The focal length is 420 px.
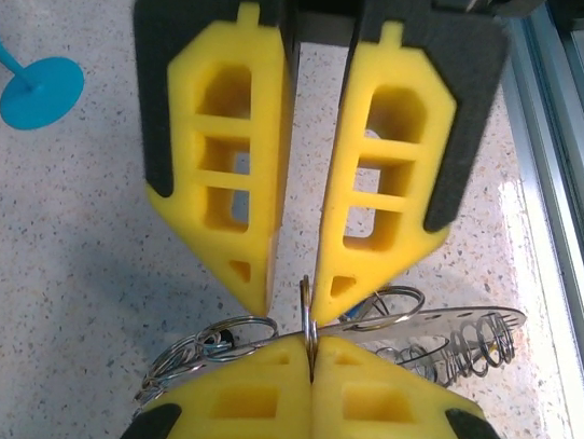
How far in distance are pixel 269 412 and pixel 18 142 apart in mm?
355

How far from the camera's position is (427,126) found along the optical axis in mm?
75

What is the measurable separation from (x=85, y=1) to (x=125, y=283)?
28.7 cm

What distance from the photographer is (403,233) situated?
8.4 centimetres

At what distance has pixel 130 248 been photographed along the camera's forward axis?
0.936 feet

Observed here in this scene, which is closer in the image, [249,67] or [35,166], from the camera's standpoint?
[249,67]

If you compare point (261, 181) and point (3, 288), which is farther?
point (3, 288)

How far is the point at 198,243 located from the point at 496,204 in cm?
21.8

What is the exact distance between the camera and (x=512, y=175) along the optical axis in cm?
25.6

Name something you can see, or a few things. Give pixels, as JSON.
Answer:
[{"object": "keyring", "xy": [307, 317]}]

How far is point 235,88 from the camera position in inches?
3.37

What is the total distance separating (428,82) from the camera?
7.2 centimetres

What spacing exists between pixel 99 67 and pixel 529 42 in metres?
0.343

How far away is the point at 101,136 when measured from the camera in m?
0.327

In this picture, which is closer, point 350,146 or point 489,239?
point 350,146

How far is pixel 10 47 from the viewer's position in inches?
15.21

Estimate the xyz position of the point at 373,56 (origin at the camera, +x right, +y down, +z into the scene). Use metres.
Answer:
(0.014, -0.028, 0.071)

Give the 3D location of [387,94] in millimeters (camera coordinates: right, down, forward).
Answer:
(18, -24, 78)
